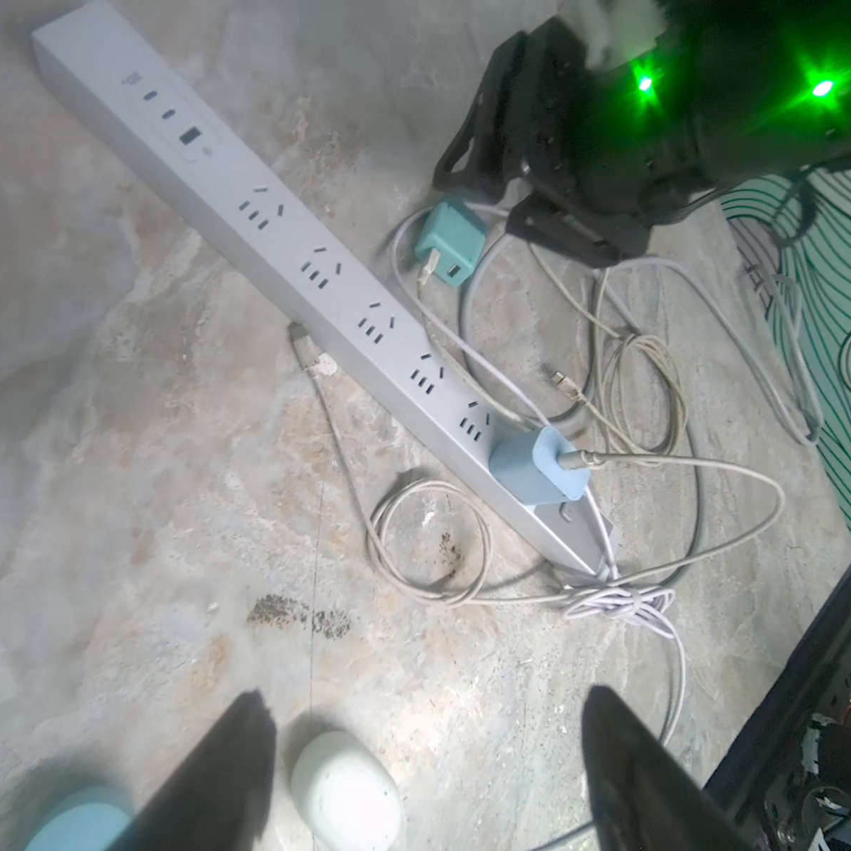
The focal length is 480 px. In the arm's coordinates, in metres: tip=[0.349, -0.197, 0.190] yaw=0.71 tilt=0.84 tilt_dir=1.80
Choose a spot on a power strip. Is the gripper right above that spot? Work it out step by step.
Power strip: pixel (104, 72)
Spot straight below the gripper: (263, 618)
Offset right in the image ≈ -0.105 m
Offset up in the image ≈ 0.257 m
Image right, in the arm's axes = (cos(yaw), sin(yaw)) = (cos(0.71), sin(0.71)) = (0.758, 0.652)
Image up, in the arm's axes = (-sin(yaw), cos(yaw)) = (-0.652, 0.758)
Move = offset right × image right + offset up × image up = -0.105 × (0.758, 0.652) + 0.257 × (-0.652, 0.758) = (-0.247, 0.126) m
New position = tip + move = (0.349, -0.197) + (-0.247, 0.126) = (0.102, -0.071) m
Distance to move = √((-0.247)² + 0.126²) = 0.277 m
Lined up (within 0.02 m)? 0.277 ≥ 0.02, so no
